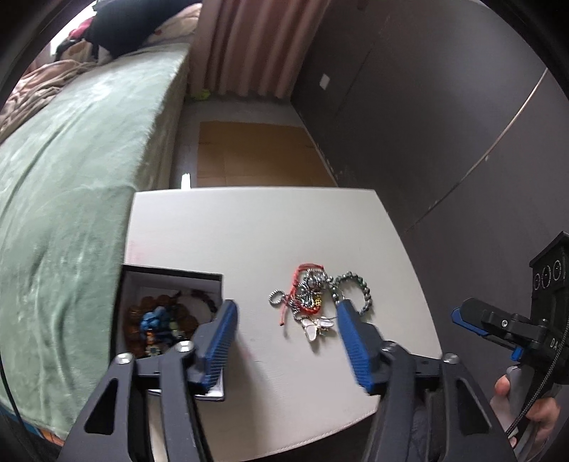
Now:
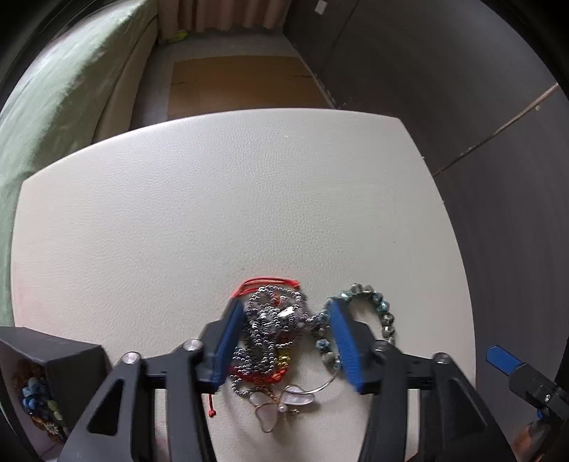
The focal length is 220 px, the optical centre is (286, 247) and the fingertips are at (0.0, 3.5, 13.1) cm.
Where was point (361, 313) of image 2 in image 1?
[352, 287]
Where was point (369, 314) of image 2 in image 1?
[357, 289]
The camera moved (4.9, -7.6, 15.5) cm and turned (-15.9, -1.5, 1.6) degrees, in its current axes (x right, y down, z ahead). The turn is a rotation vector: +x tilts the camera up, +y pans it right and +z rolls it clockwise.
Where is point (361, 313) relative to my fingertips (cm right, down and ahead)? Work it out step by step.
Match in image 1: (352, 287)
Lens distortion: small
Without the rotation = (352, 287) rotated by (15.9, 1.5, -1.6) degrees = (358, 224)
Shift in y = 224 - 313 = -89 px
Pixels from centre = 224 - 247 = -23 px
Depth = (focal length * move down - pixels from centre * move ahead) / shift = (220 * (-7.6) - (-23) * 15.5) / (-89) = (-1672 - (-356.5)) / (-89) = -1315.5 / (-89) = 14.8 cm
Right of the camera ~ 5.4 cm
Down from the camera ~ 4.8 cm
From the fingertips = (right, down, depth) - fingertips = (5.4, 4.8, 14.8) - (0.0, 3.5, 13.1) = (5.4, 1.3, 1.7) cm
Between the fingers? no
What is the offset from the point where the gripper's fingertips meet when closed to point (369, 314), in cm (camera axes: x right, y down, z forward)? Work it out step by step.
Match in image 1: (357, 289)
Lens distortion: small
Without the rotation = (357, 289) rotated by (15.9, 1.5, -1.6) degrees = (363, 225)
Shift in y = 225 - 314 = -89 px
Pixels from centre = 225 - 247 = -22 px
Depth = (focal length * move down - pixels from centre * move ahead) / shift = (220 * (-7.6) - (-22) * 15.5) / (-89) = (-1672 - (-341)) / (-89) = -1331 / (-89) = 15.0 cm
Right of the camera ~ 6.2 cm
Down from the camera ~ 5.0 cm
From the fingertips = (right, down, depth) - fingertips = (6.2, 5.0, 15.0) - (0.0, 3.5, 13.1) = (6.2, 1.5, 1.9) cm
Between the fingers? no
